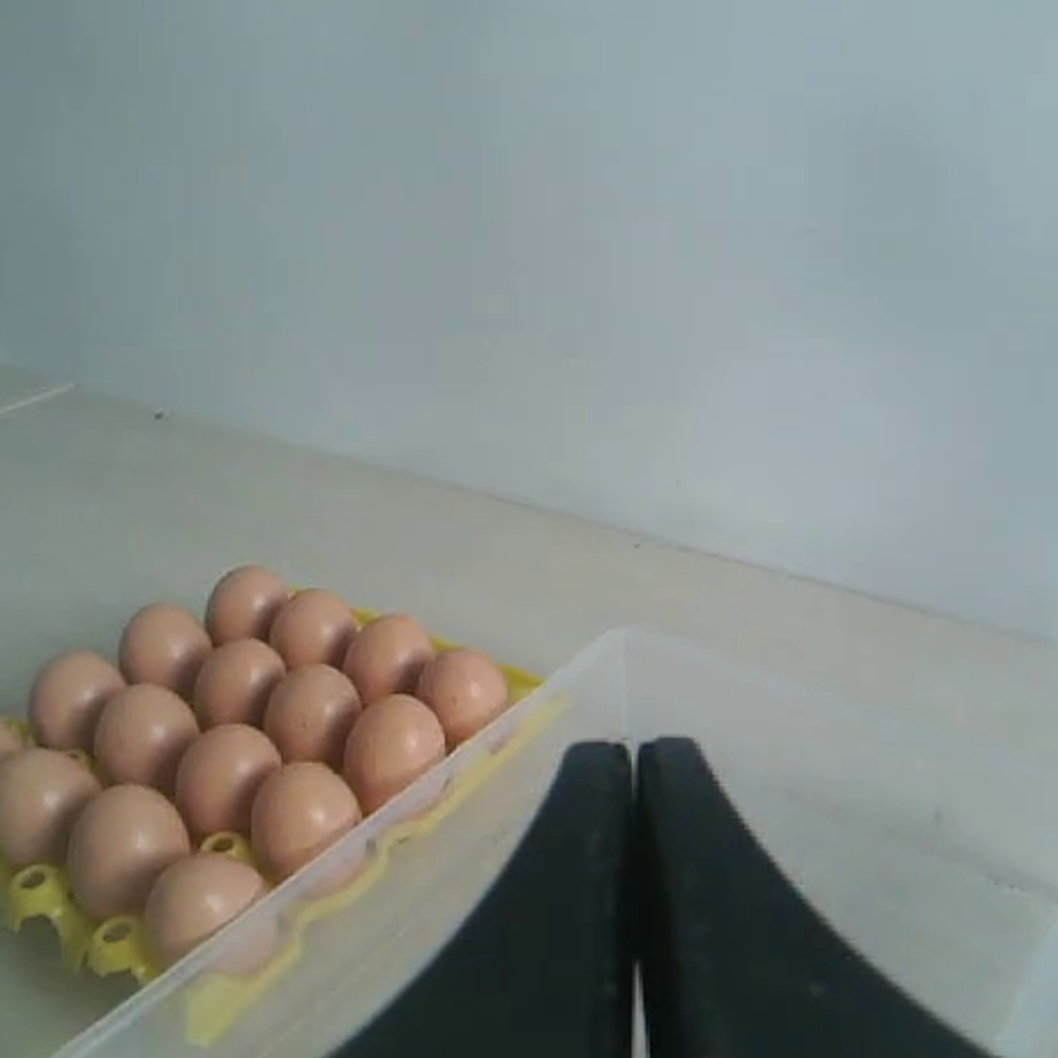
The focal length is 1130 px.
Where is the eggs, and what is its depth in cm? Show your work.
Position in the image: (231, 738)
Opposite edges: (180, 758), (251, 797)
Apparent size = √((251 − 180)² + (797 − 758)²) = 81 px
True size ≈ 3.4 cm
Distance from the camera = focal length × true size ÷ apparent size = 1130 × 3.4 ÷ 81 = 47.4 cm
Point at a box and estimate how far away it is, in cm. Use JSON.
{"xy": [1036, 925], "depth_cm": 47.0}
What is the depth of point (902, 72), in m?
0.564
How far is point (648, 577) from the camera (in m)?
0.720
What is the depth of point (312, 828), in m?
0.429
